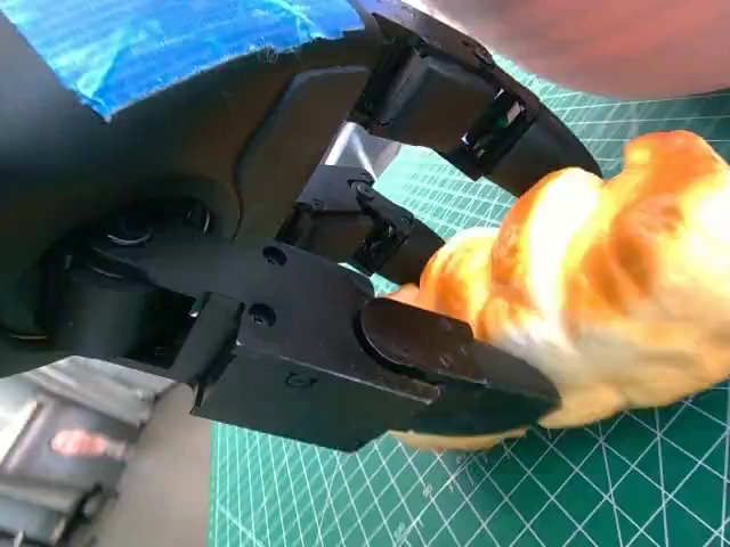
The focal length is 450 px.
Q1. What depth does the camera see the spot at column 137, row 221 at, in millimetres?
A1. It's roughly 60 millimetres from the lens.

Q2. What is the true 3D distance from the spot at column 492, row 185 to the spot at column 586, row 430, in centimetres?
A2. I'd say 13.9 centimetres.

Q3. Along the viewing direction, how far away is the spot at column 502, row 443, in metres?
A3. I'd estimate 0.132 metres.

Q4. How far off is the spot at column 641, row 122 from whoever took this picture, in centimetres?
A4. I'd say 16.7 centimetres.

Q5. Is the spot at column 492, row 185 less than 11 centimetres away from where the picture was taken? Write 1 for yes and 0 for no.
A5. 0

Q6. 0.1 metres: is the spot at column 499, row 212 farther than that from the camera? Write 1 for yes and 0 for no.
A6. 1

